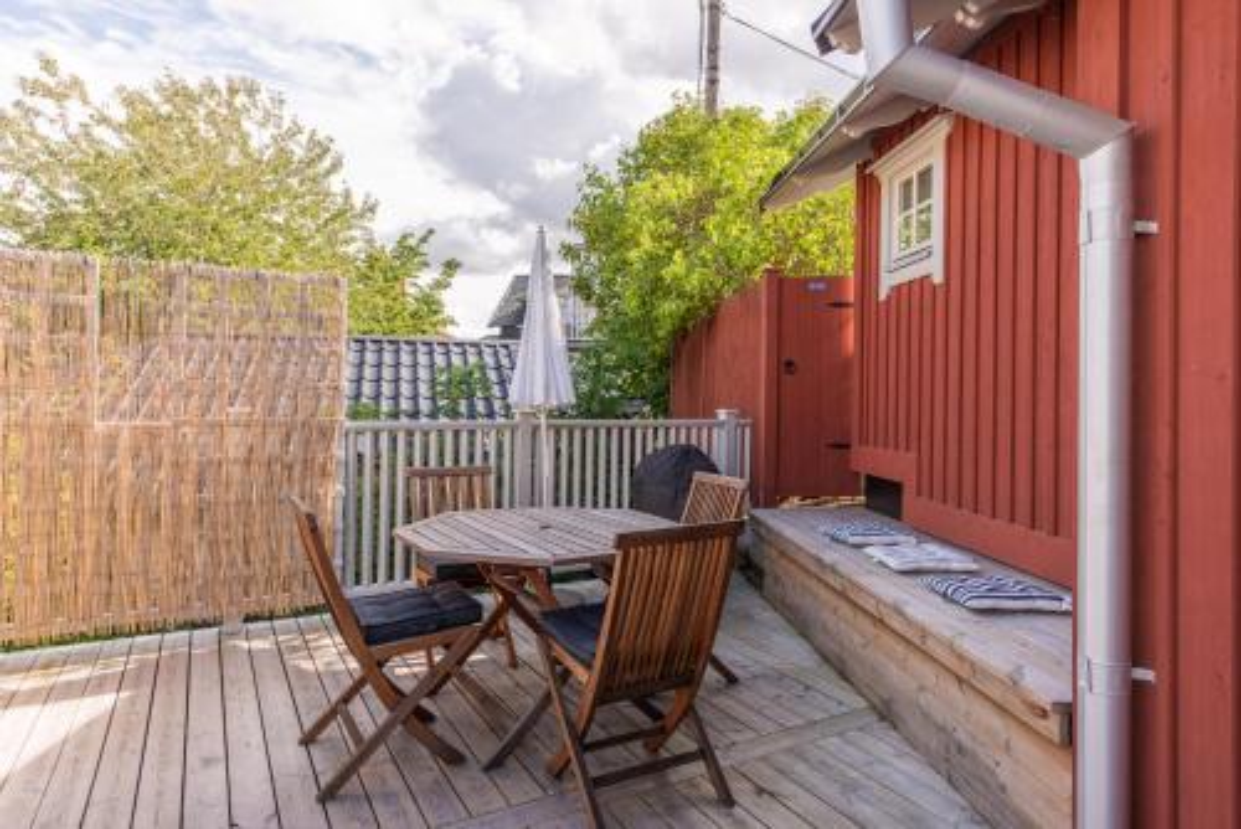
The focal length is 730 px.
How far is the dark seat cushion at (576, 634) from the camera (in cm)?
282.0
